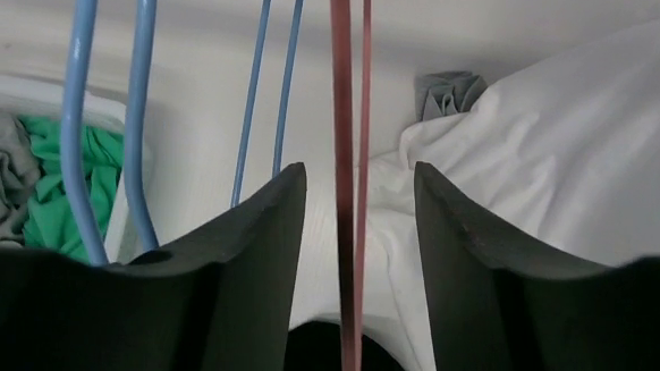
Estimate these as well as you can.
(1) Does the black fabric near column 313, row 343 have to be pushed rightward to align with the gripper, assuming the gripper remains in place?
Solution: Yes
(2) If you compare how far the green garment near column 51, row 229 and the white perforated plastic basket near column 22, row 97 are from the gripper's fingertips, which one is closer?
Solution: The green garment
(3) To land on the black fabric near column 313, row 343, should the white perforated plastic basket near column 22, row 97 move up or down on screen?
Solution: Down
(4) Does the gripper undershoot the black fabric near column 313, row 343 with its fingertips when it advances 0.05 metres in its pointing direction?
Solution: No
